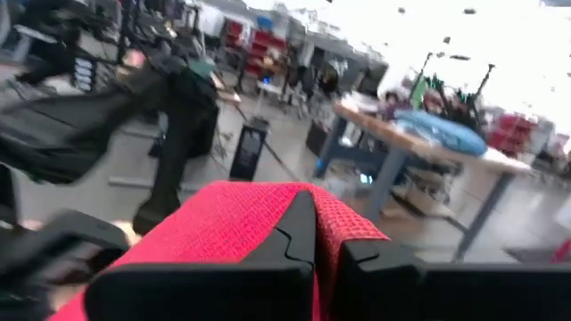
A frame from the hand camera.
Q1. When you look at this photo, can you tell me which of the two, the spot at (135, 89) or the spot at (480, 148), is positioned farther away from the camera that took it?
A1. The spot at (480, 148)

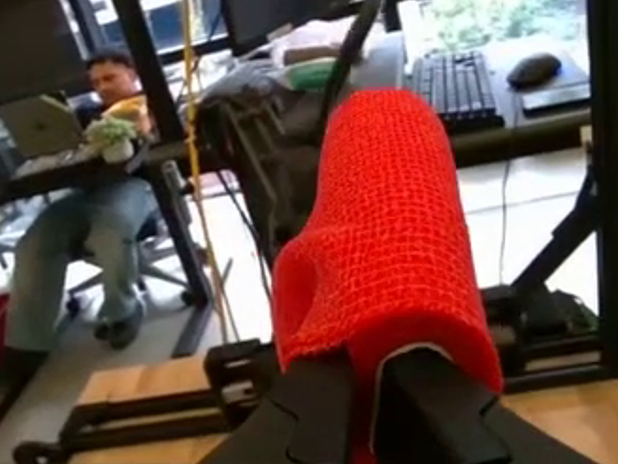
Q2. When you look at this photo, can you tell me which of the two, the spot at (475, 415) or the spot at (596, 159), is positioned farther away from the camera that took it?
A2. The spot at (596, 159)

